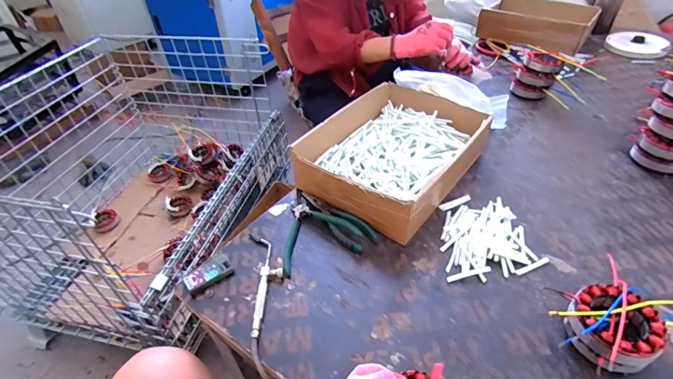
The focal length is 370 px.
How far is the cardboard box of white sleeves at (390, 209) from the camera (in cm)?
68.1
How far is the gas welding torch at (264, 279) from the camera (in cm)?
52.0
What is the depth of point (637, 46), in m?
1.081
